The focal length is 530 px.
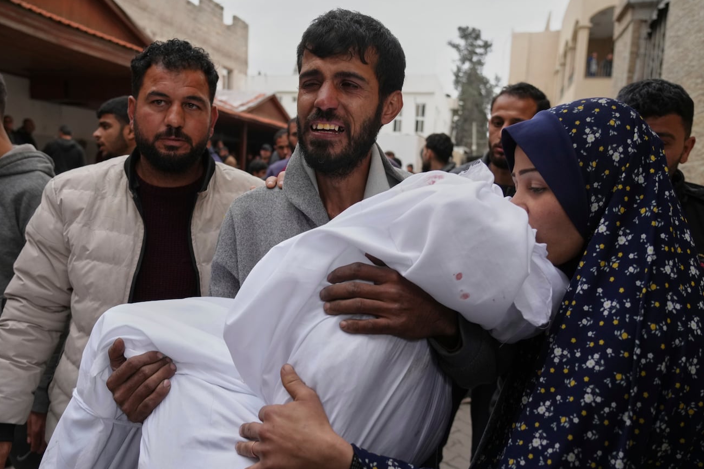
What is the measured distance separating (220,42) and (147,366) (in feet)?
85.5

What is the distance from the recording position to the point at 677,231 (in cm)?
122

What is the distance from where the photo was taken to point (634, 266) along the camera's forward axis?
1116mm

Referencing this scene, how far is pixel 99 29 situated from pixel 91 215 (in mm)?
12606

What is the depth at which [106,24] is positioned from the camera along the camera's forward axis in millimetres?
12560

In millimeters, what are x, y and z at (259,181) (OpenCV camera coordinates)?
(-418, -237, 2344)

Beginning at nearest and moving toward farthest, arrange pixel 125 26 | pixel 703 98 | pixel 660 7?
pixel 703 98
pixel 660 7
pixel 125 26

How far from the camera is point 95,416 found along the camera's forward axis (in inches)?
52.5

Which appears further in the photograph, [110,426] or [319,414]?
[110,426]

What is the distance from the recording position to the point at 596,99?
4.40ft

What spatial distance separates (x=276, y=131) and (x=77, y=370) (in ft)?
57.7

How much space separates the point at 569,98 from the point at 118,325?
2293 cm

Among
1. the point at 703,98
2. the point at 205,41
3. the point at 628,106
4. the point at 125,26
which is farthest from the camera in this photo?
the point at 205,41

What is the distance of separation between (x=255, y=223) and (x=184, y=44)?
971 millimetres

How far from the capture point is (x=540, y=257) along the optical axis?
1.16 metres

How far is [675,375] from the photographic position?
1121mm

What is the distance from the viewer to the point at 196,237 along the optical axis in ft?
6.72

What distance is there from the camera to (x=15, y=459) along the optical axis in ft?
7.02

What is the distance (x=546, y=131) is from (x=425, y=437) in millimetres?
778

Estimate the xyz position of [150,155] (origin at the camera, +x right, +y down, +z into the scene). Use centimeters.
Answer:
(-81, -32, 207)

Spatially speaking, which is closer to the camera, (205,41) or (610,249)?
(610,249)

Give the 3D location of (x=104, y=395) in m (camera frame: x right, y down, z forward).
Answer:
(-0.64, 0.42, 1.32)

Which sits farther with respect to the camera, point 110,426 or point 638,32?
point 638,32
